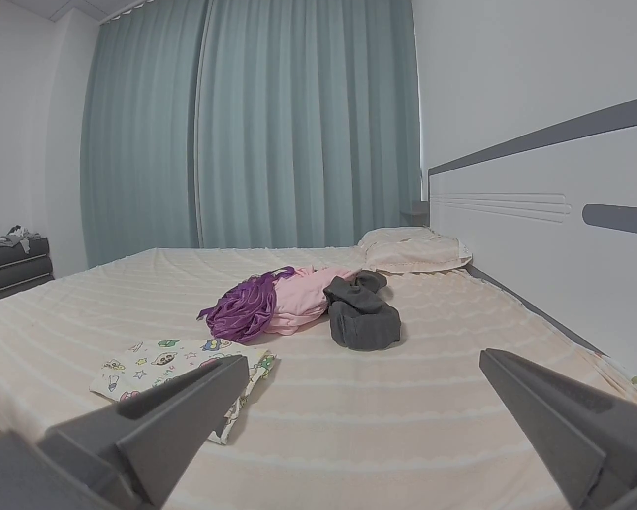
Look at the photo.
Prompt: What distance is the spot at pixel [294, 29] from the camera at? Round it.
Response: 5 ft

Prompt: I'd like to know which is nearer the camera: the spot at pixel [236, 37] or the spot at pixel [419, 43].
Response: the spot at pixel [419, 43]

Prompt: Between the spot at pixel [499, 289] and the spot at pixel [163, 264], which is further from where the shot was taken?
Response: the spot at pixel [163, 264]

